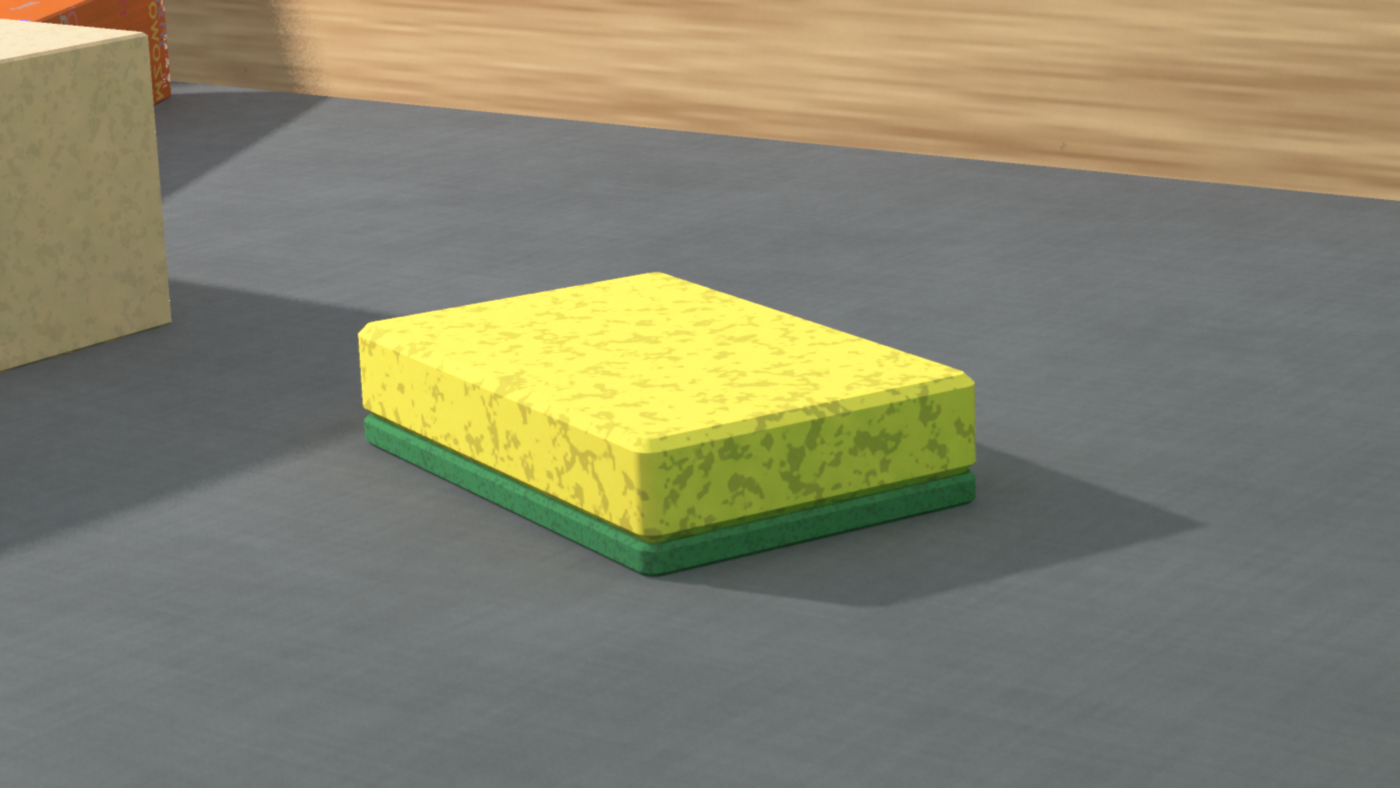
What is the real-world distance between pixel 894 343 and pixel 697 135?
0.27 m

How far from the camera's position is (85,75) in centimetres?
71.9

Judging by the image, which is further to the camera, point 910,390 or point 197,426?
point 197,426

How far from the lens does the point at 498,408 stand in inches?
23.25

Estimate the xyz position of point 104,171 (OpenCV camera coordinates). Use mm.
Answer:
(-137, -51, 727)

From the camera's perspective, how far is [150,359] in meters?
0.72

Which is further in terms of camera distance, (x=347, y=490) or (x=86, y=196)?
(x=86, y=196)

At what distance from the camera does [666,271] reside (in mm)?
786

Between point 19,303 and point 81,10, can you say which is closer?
point 19,303

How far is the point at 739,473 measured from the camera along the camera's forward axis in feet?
1.83

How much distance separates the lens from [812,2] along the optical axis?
37.96 inches

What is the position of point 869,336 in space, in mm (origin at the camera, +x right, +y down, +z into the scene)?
(38, -13, 715)

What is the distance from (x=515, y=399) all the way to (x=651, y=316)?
0.06 meters

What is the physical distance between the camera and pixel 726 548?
561 mm

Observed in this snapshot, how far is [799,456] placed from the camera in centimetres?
56.5

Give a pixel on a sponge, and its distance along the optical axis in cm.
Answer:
(669, 419), 56.1 cm

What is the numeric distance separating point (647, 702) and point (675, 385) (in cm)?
10.1

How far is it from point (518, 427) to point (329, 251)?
25.0 centimetres
